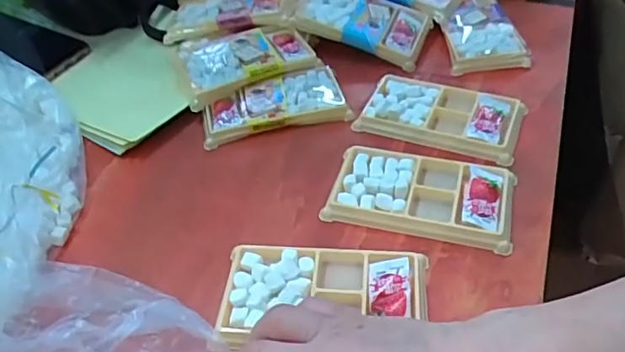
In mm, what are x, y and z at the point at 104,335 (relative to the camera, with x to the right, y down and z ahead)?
(-131, 100, 341)

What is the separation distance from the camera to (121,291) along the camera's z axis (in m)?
0.366

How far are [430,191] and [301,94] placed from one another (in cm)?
16.3

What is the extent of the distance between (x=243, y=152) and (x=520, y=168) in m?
0.234

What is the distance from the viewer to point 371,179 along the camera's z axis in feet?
1.397

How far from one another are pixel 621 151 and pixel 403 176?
1.263ft

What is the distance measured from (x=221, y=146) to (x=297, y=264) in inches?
6.29

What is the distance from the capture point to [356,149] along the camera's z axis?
45.0 cm

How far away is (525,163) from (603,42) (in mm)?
346

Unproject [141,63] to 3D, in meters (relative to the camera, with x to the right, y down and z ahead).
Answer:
(-0.187, -0.123, 0.592)

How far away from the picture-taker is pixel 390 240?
0.401 meters

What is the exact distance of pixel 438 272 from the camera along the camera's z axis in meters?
0.371

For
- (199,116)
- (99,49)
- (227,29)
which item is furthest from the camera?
(99,49)

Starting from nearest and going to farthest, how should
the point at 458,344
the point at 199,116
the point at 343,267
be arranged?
the point at 458,344 → the point at 343,267 → the point at 199,116

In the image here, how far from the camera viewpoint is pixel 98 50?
0.625 metres

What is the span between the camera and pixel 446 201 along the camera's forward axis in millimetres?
416

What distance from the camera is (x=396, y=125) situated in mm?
470

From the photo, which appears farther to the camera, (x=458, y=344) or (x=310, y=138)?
(x=310, y=138)

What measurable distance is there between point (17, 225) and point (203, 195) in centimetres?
13.6

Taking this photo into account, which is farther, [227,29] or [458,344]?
[227,29]

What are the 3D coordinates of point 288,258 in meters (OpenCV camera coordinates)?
(-0.016, 0.056, 0.371)

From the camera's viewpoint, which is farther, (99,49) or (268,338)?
(99,49)

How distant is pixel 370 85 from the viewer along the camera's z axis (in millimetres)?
540
